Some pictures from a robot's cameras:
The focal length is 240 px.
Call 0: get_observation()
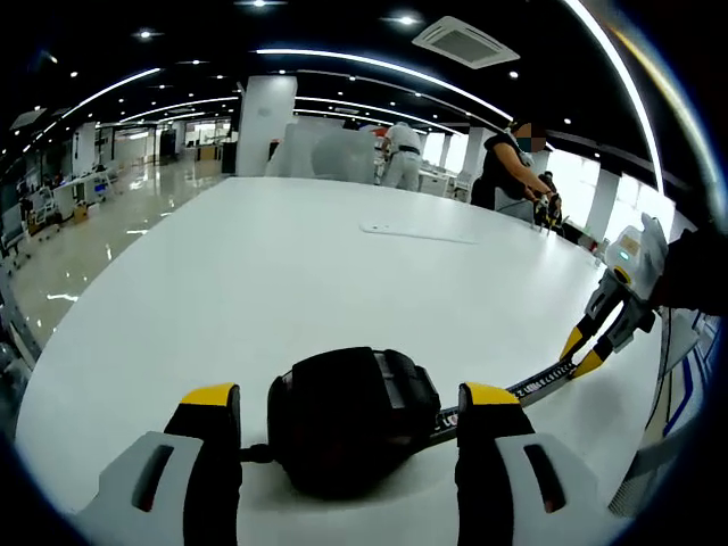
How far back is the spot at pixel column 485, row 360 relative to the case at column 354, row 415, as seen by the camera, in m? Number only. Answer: 0.143
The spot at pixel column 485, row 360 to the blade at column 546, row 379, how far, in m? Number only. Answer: 0.084
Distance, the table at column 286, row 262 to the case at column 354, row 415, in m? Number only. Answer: 0.287
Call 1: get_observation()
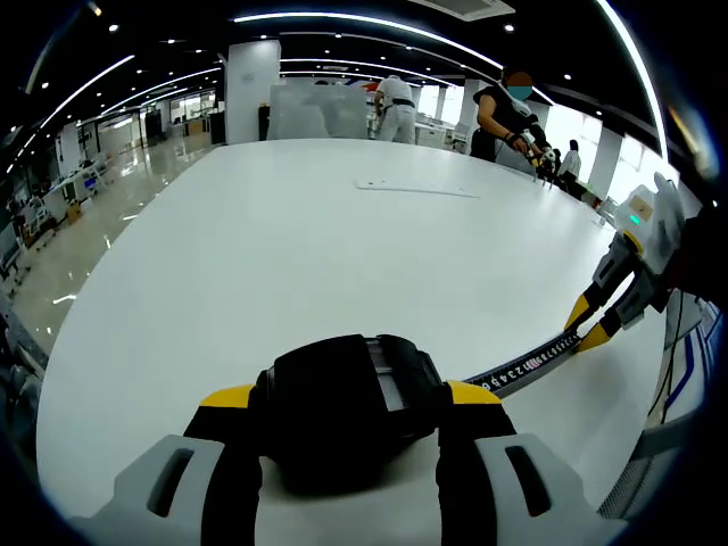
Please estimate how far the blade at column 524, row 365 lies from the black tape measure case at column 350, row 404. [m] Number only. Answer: 0.187
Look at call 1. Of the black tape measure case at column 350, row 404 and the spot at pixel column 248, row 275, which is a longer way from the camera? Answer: spot at pixel column 248, row 275
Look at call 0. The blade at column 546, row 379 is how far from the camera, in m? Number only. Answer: 0.187
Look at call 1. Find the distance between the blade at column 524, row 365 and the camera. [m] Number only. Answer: 0.169
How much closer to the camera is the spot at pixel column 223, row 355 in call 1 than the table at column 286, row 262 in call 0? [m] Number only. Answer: 0.173
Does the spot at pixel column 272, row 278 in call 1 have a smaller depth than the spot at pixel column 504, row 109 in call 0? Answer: yes
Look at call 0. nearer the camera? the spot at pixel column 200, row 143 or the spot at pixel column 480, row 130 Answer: spot at pixel column 200, row 143
